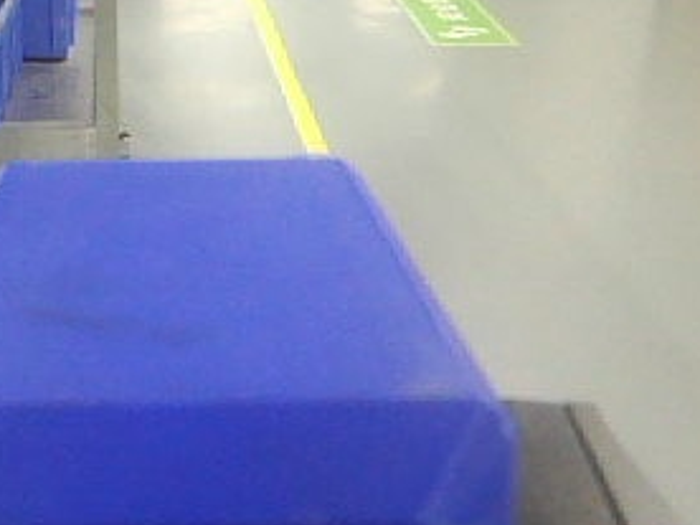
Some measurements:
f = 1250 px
I want to know how far the knobbed blue block seen at column 186, row 389 is from the camera. Report lengths in meters.
0.08 m
How far away from the viewer does the spot at column 310, row 67 sit, in meters?
3.43 m
Depth comparison between the spot at column 265, row 140 and the spot at column 538, row 353: which is farther?
The spot at column 265, row 140
Tell me how far into the scene the spot at column 19, row 254 sits, measured from the camera. Report lengths in meters.
0.10 m
Looking at this photo, what's the depth of the spot at column 247, row 473, in meters?
0.08 m
Find the depth of the spot at column 376, row 112. Report lengths in meters.
3.15 m
